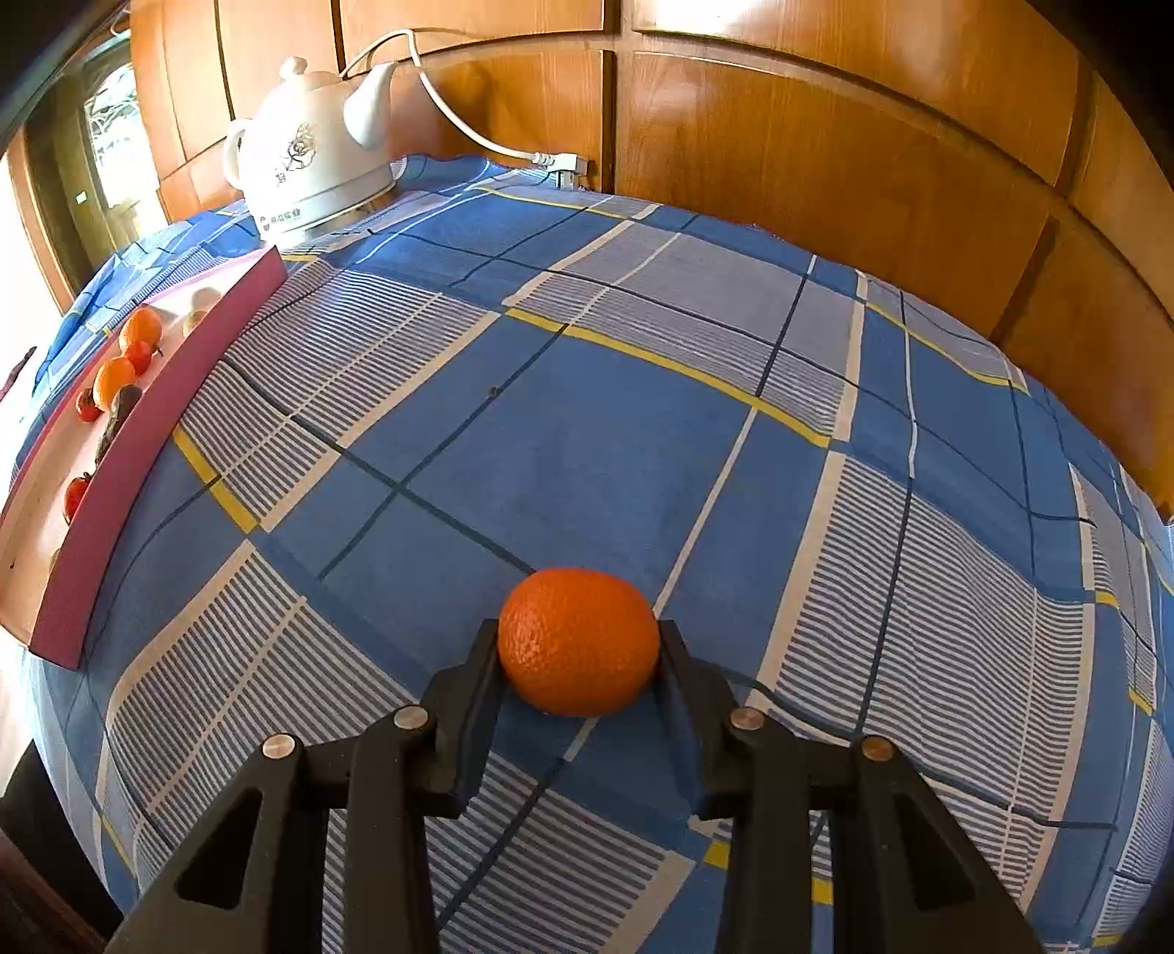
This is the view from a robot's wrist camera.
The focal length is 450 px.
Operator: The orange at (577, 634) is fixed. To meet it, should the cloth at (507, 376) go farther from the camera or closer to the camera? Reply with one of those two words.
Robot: Closer
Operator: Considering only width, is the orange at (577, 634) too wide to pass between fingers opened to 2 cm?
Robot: Yes
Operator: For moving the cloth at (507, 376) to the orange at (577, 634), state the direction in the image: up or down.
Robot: Down
